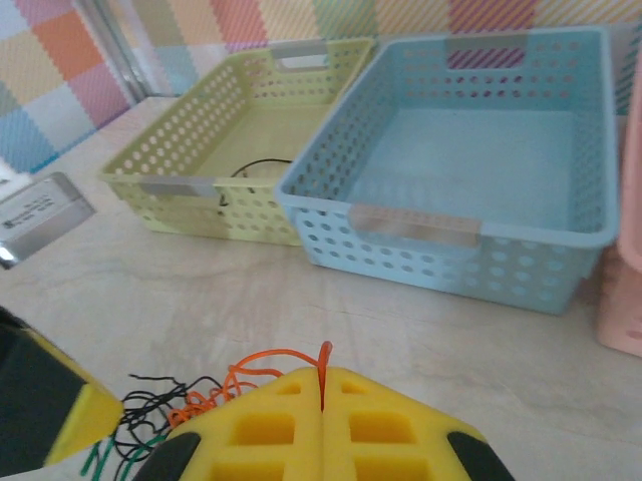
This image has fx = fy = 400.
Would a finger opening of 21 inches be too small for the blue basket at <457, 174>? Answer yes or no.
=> No.
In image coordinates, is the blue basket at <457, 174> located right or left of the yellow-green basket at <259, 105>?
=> right
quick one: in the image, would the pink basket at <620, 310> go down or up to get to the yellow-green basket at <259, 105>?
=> up
